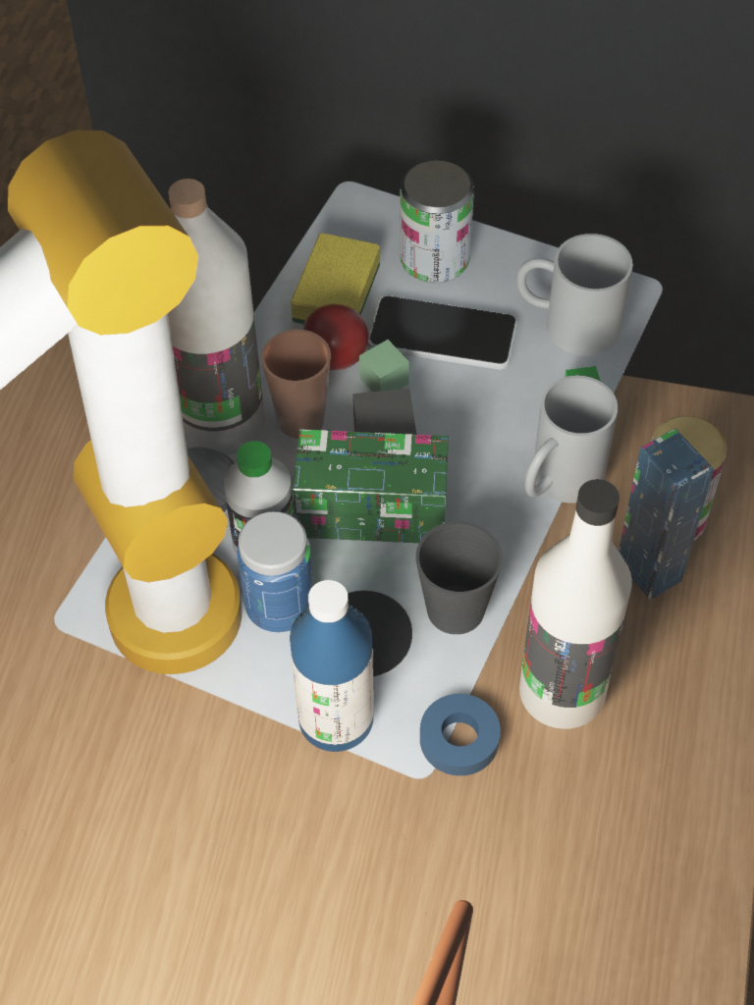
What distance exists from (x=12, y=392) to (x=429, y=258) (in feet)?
1.456

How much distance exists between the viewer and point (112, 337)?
107.7 centimetres

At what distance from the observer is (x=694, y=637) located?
1.437m

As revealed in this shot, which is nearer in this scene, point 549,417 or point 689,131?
point 549,417

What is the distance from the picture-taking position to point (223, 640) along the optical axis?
1.409m

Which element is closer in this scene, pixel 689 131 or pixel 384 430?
pixel 384 430

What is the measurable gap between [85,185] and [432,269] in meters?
0.692

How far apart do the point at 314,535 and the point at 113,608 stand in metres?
0.202

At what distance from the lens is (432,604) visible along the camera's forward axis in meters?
1.400

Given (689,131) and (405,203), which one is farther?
(689,131)

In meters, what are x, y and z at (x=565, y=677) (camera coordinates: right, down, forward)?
(0.155, 0.144, 1.311)

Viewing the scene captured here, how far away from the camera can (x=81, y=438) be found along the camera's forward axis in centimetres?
156.9

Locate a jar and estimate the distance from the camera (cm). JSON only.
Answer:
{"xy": [274, 570], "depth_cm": 135.3}

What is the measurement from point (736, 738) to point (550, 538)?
0.255m

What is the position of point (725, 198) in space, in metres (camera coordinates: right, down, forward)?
(0.397, -0.347, 1.826)

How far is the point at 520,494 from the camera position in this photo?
1.525 m

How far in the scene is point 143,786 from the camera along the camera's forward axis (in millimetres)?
1360

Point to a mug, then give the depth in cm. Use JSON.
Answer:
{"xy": [579, 307], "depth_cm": 156.2}

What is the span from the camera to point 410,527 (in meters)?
1.472
